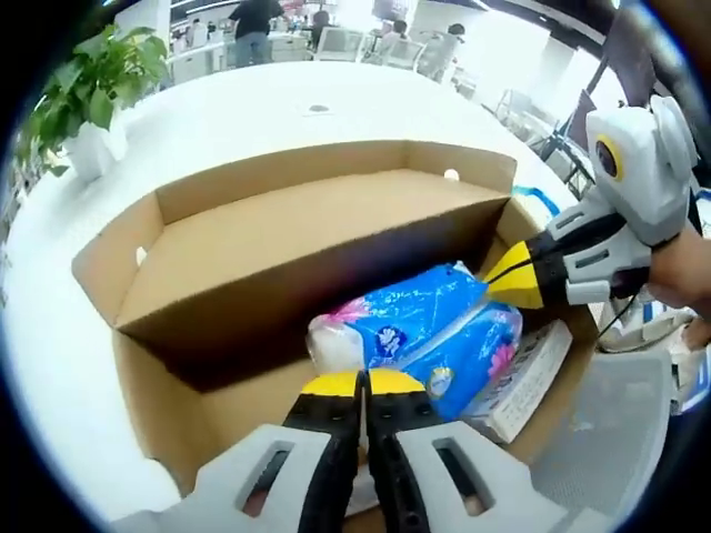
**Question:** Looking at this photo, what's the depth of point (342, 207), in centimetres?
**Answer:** About 15.3 cm.

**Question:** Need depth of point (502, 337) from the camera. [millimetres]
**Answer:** That's 132 mm.

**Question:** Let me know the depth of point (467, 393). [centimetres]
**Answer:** Somewhere near 12.0 cm.

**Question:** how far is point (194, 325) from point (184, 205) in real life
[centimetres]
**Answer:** Looks like 14.7 cm.

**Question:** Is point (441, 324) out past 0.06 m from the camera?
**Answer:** yes

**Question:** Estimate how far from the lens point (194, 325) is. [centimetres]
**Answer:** 9.4 cm, roughly.

